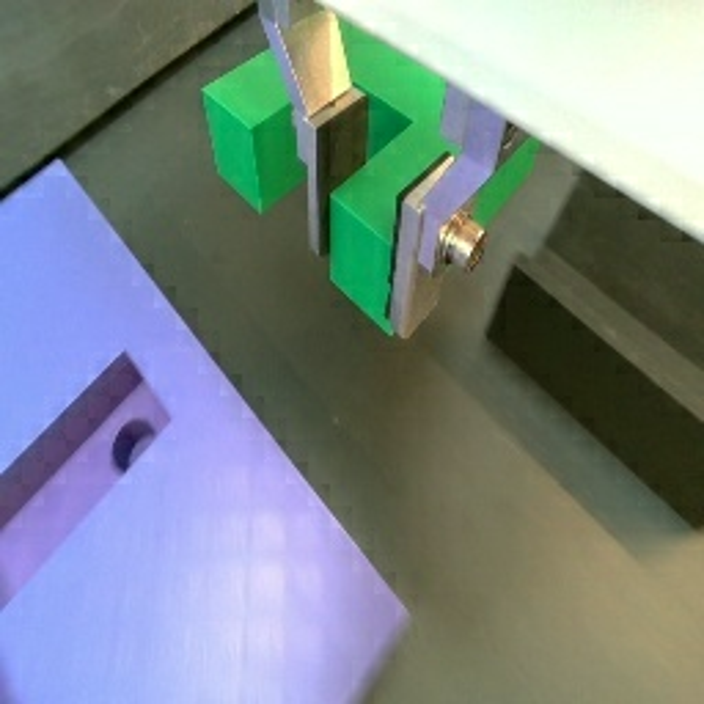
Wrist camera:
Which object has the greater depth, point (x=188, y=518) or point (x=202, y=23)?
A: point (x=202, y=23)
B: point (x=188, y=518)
A
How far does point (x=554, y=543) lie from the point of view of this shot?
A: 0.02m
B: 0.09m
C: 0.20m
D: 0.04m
C
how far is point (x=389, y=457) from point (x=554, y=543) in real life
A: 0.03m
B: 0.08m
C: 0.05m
B
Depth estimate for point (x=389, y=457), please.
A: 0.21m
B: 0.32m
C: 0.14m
A
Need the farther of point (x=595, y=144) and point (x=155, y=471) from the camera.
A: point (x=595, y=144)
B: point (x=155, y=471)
B
